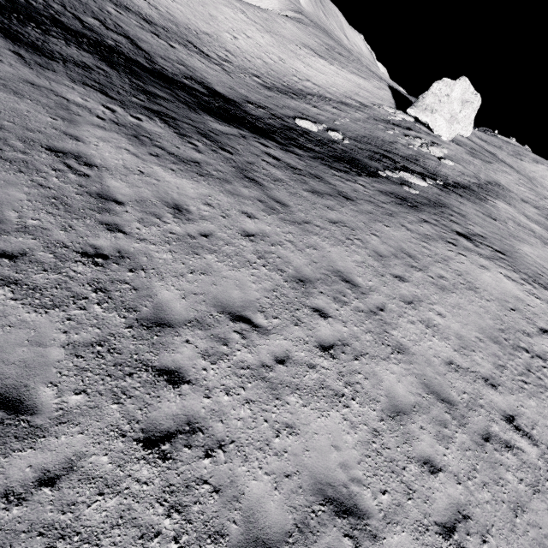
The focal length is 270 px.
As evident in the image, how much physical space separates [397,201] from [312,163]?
5.12 metres

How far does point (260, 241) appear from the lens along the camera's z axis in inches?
341

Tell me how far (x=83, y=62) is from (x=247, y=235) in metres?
12.1

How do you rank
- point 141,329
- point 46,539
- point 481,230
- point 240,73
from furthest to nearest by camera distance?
point 240,73
point 481,230
point 141,329
point 46,539

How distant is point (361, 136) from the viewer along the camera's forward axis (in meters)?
24.9

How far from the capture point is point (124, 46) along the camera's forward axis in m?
17.2

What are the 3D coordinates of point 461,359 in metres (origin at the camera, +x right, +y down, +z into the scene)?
(5.92, 2.68, 8.62)

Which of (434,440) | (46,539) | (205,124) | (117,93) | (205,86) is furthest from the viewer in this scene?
(205,86)

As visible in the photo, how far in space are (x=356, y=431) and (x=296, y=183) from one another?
9913mm

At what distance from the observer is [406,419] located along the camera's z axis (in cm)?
658

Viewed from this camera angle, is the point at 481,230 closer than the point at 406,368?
No

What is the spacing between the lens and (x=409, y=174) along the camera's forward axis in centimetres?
1927

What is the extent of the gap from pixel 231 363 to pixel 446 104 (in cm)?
4425

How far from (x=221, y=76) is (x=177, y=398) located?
26655 mm

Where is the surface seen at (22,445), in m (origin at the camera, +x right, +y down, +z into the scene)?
(-3.50, 2.39, 3.82)

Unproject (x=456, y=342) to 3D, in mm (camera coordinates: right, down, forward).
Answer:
(6020, 2242, 9023)

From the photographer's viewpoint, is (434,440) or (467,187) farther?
(467,187)

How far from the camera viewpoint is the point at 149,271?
6.47m

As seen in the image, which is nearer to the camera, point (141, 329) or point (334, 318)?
point (141, 329)

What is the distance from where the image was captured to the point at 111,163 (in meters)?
8.48

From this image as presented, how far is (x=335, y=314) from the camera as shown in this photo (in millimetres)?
7828

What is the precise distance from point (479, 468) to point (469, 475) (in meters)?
0.45

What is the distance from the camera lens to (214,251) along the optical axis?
766cm
